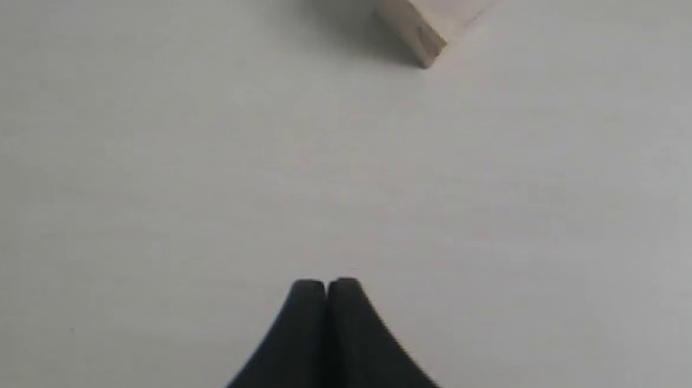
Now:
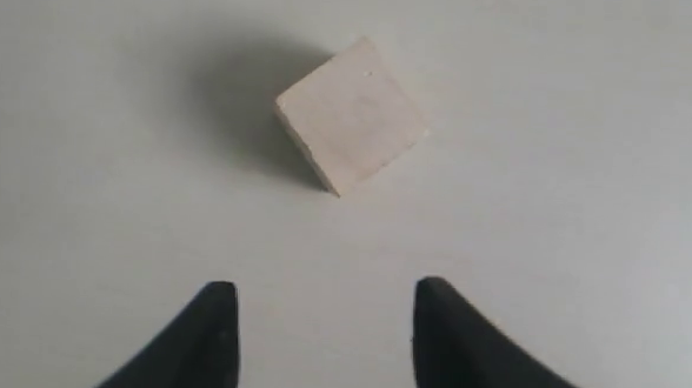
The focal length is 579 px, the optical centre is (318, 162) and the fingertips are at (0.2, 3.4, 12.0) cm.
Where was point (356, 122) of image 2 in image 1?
out of view
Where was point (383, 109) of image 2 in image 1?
out of view
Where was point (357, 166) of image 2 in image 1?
[456, 16]
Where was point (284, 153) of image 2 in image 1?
[383, 40]
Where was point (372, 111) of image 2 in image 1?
out of view
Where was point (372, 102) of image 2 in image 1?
out of view
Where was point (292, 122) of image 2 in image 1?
out of view
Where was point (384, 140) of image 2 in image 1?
out of view
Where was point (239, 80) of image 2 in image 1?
out of view
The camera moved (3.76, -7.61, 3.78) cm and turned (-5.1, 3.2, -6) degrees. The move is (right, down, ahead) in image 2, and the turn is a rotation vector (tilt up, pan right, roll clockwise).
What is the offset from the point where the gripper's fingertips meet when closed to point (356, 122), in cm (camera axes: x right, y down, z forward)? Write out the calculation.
Same point in image 1: out of view, so can't triangulate
Depth by eye: about 19.8 cm
Right of the camera = (x - centre x) * depth / focal length = (356 - 318) * 19.8 / 579 = 1.3 cm
Down from the camera = (y - centre y) * depth / focal length = (122 - 162) * 19.8 / 579 = -1.4 cm
Offset = (right, down, depth) - fingertips = (1.3, -1.4, 19.8) - (0.2, 3.4, 12.0) = (1.1, -4.8, 7.8) cm
Is that point where the fingertips would close? no
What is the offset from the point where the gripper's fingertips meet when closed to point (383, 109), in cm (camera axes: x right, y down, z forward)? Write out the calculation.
Same point in image 1: out of view, so can't triangulate
Depth by eye: about 19.9 cm
Right of the camera = (x - centre x) * depth / focal length = (383 - 318) * 19.9 / 579 = 2.2 cm
Down from the camera = (y - centre y) * depth / focal length = (109 - 162) * 19.9 / 579 = -1.8 cm
Offset = (right, down, depth) - fingertips = (2.2, -1.8, 19.9) - (0.2, 3.4, 12.0) = (2.0, -5.2, 7.9) cm
Is that point where the fingertips would close? no
